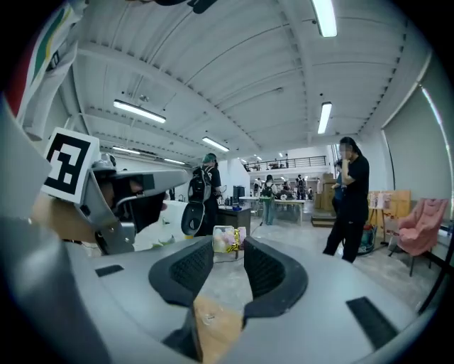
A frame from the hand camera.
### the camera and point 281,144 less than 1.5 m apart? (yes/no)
no

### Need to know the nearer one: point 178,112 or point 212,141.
point 178,112

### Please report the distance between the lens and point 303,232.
2.27 m

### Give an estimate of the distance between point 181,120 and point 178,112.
0.36 m

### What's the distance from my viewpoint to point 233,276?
1.07 m

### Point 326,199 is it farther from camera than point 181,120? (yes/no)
yes

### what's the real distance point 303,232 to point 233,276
2.19 m

